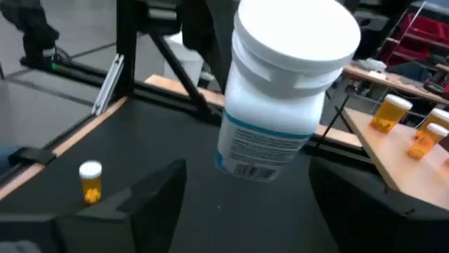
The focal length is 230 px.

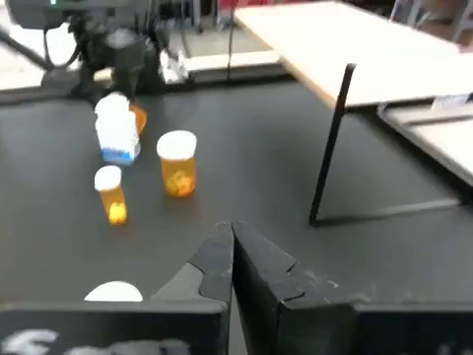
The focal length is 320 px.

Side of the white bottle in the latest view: left.
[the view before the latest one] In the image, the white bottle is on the right.
